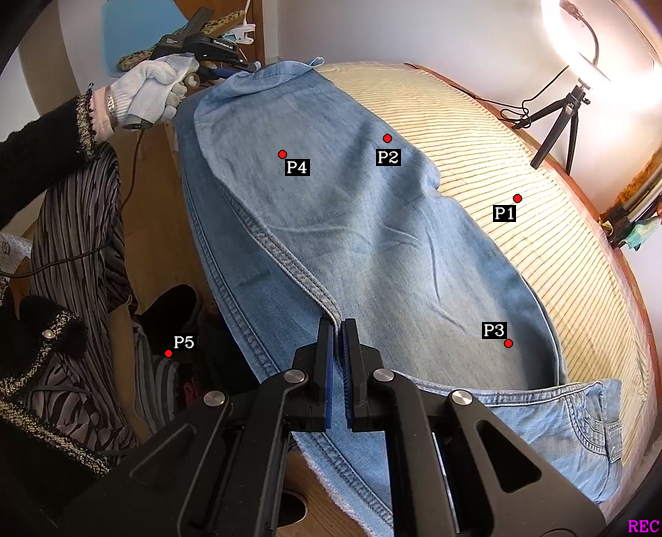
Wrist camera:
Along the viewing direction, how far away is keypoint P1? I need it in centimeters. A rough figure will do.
26 centimeters
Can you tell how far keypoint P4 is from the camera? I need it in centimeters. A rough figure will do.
26 centimeters
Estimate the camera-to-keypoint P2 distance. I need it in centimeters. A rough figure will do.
27 centimeters
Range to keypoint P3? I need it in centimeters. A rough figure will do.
17 centimeters
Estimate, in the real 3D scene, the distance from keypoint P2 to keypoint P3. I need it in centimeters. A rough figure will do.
25 centimeters
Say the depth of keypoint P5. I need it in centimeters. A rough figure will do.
40 centimeters
